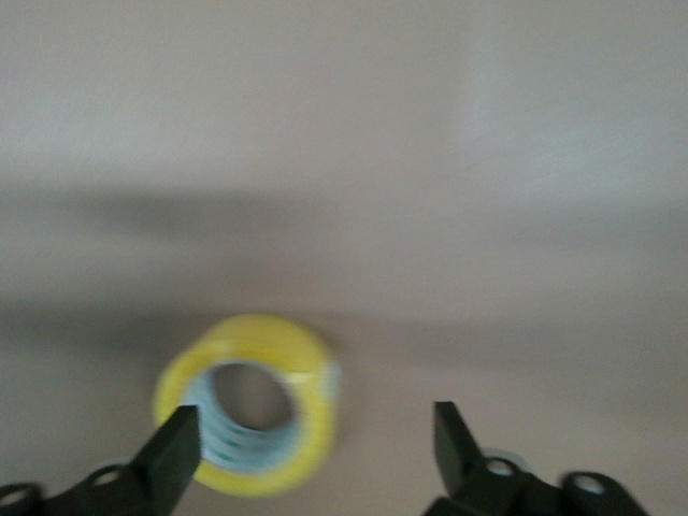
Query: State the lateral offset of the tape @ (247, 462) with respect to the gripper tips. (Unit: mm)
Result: left 55 millimetres
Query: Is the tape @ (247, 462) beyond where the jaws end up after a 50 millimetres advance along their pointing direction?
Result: yes
